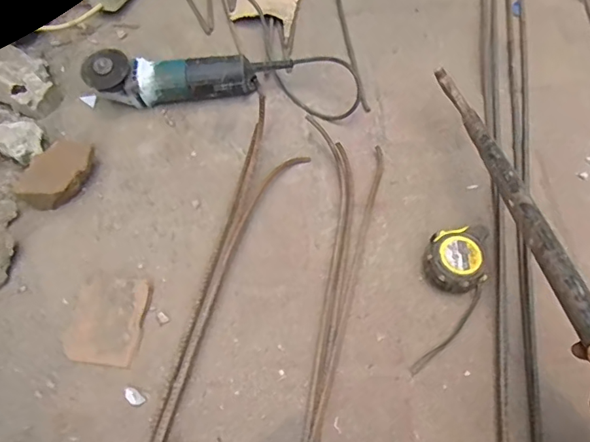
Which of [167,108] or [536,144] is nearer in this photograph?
[536,144]

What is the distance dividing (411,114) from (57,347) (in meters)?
0.59

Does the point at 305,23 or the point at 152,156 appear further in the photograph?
the point at 305,23

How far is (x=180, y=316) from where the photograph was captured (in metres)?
0.62

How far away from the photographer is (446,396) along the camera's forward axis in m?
0.54

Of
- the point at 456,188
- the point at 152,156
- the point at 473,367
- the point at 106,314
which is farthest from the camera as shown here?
the point at 152,156

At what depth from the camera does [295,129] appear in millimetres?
744

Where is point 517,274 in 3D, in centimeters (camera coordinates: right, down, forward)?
(27.4, 6.6, 59.4)

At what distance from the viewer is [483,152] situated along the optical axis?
0.57 metres

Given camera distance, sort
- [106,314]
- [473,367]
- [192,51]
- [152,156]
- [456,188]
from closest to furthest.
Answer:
[473,367] → [106,314] → [456,188] → [152,156] → [192,51]

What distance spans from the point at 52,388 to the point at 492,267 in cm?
55.2

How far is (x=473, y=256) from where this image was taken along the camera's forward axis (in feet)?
1.92

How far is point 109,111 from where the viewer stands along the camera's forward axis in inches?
31.30

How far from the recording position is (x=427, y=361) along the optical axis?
0.56 m

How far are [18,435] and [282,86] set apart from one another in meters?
0.60

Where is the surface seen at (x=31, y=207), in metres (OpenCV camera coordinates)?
(-0.385, -0.020, 0.705)

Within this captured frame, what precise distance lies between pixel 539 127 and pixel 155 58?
0.65 metres

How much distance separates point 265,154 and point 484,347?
0.40 meters

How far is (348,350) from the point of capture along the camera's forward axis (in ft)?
1.84

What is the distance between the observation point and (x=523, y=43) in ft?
2.61

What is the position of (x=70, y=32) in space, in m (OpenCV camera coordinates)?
(-0.417, -0.350, 0.895)

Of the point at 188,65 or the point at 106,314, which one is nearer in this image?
the point at 106,314

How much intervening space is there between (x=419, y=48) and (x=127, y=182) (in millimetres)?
528
